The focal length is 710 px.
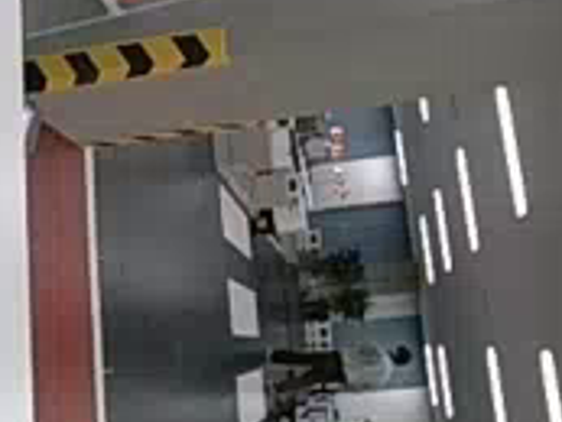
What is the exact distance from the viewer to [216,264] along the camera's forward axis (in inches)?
249.62

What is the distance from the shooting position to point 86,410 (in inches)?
115.67

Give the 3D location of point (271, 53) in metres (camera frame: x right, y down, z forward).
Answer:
(-0.039, -0.519, 2.339)

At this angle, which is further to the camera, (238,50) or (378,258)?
(378,258)

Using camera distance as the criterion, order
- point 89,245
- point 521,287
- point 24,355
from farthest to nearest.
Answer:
point 521,287
point 89,245
point 24,355

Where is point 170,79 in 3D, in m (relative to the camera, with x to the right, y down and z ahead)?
(-0.391, -0.460, 2.443)

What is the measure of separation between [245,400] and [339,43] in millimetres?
5337

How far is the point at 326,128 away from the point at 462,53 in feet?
29.136

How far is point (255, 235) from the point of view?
9.247m

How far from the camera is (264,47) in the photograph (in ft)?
7.487

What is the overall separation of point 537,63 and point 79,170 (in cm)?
194.7

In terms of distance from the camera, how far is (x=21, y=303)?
0.601 metres

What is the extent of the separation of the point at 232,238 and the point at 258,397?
1.884 metres

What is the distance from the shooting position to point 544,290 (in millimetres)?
6248

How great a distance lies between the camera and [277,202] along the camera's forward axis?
9.108 m

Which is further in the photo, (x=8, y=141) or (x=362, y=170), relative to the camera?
(x=362, y=170)

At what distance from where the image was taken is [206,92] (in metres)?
2.590

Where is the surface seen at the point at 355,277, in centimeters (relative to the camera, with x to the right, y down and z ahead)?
(116.2, 107.9, 1166.0)

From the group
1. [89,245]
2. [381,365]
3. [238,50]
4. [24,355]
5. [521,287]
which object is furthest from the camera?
[381,365]

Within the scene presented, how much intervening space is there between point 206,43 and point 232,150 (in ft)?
17.321

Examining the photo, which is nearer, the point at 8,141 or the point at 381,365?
the point at 8,141

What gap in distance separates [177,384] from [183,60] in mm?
2699

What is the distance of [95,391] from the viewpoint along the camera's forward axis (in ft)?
10.069
